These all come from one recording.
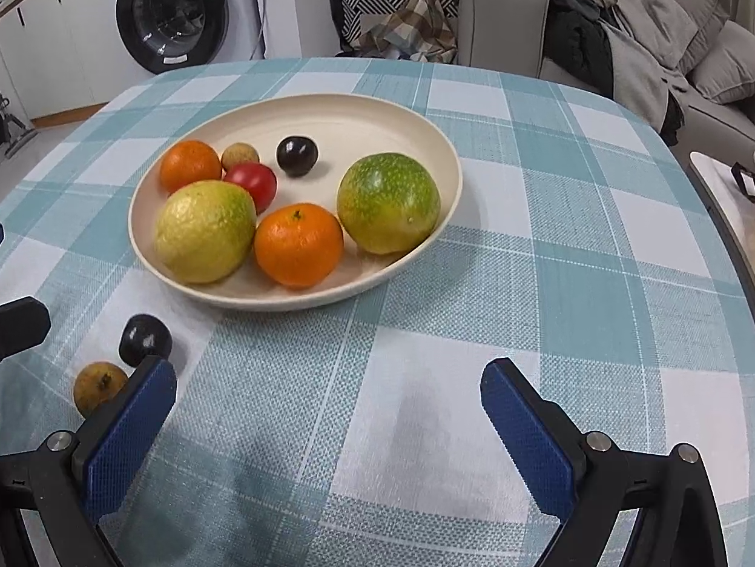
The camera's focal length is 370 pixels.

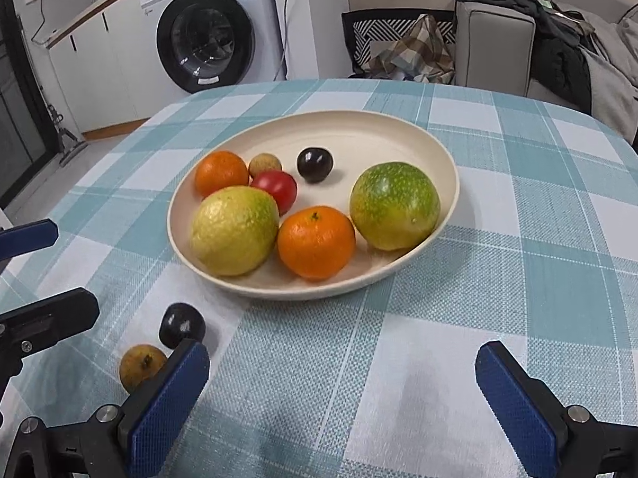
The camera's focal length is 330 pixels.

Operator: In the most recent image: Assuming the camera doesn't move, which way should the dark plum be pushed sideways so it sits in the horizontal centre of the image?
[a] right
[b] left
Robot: [a]
